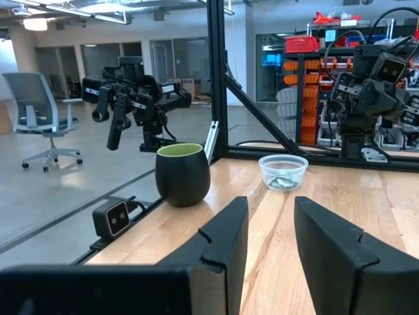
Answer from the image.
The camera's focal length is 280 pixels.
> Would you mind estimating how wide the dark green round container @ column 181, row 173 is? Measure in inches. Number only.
3.6
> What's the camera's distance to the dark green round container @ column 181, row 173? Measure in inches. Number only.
19.2
